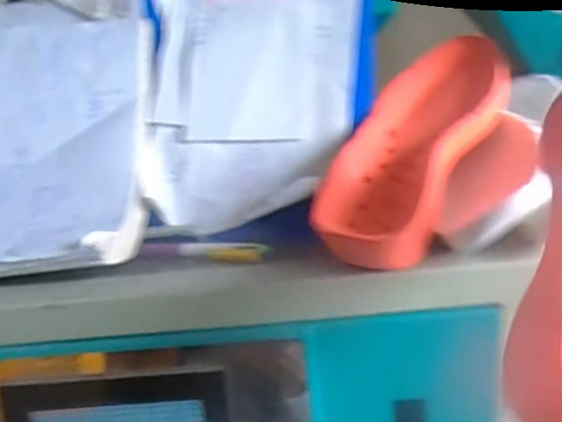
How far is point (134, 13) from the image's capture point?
0.738m

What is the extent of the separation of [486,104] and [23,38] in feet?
1.718

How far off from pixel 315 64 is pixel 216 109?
0.385 ft

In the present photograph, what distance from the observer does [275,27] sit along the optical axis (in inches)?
27.86

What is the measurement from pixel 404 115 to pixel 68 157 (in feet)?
1.167

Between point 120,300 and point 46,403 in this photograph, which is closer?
point 46,403

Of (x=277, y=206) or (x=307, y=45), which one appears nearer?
(x=277, y=206)

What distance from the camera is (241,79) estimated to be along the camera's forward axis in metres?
0.692

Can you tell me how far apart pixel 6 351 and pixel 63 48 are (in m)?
0.342

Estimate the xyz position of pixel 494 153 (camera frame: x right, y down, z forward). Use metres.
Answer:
(0.207, -0.056, 0.609)

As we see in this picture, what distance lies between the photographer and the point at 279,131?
663 millimetres

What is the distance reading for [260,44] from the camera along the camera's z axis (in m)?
0.703

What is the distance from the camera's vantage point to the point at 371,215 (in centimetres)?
56.2

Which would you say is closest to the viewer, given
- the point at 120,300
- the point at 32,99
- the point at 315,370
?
the point at 315,370

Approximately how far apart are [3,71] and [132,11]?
0.162 m

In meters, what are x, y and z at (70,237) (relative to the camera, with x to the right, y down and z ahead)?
(-0.201, 0.025, 0.605)

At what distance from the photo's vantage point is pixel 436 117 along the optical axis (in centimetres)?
63.6

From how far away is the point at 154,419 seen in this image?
572 mm

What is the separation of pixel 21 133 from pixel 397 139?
1.337 feet

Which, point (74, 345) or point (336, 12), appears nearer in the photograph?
point (74, 345)

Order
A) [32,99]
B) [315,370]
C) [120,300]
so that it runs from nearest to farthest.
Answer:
[315,370] < [120,300] < [32,99]

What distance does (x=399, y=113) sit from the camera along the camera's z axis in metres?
0.645

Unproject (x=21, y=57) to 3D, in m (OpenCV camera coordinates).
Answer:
(-0.299, -0.176, 0.730)
